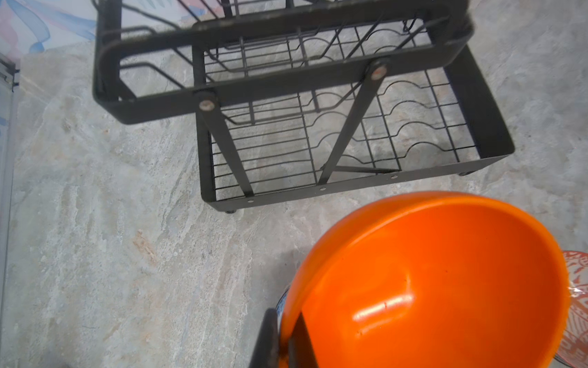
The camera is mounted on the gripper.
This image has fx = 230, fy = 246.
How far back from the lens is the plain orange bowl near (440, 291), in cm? 12.7cm.
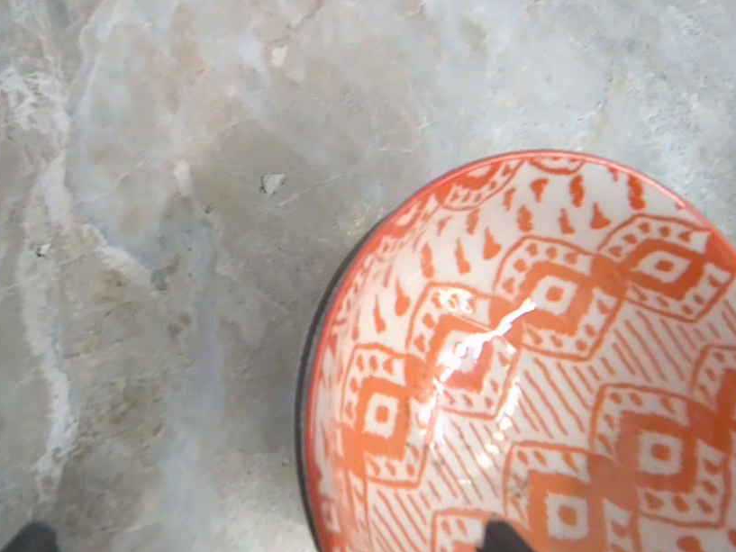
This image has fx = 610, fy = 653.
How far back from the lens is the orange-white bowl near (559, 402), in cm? 19.3cm.
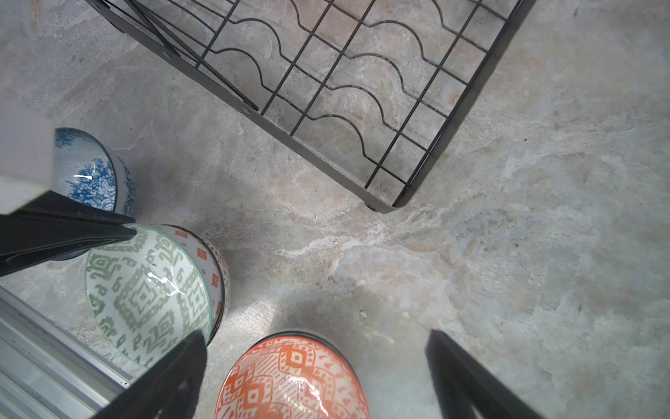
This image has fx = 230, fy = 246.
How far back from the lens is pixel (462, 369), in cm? 7.3cm.
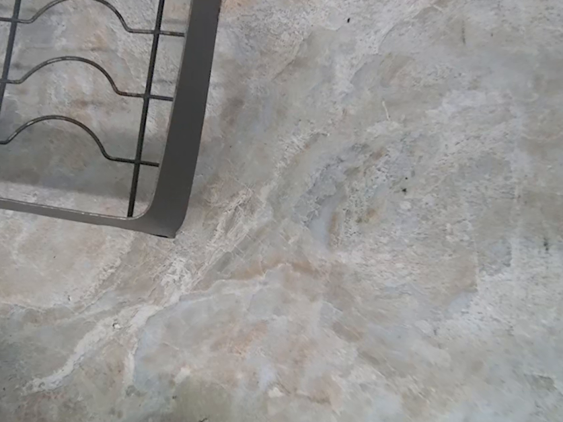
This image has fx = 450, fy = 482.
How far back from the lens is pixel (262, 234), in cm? 26.1cm.
